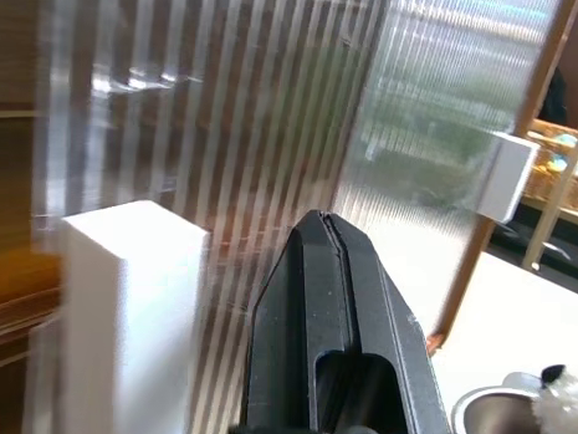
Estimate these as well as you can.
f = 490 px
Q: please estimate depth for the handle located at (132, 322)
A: approximately 3.3 inches
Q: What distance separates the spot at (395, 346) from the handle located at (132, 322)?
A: approximately 1.7 inches
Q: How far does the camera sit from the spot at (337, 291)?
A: approximately 3.1 inches
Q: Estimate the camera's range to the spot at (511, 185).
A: approximately 12.9 inches
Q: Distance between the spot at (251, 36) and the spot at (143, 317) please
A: approximately 3.0 inches
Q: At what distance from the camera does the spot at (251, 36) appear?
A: approximately 4.9 inches
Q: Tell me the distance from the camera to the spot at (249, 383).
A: approximately 2.8 inches
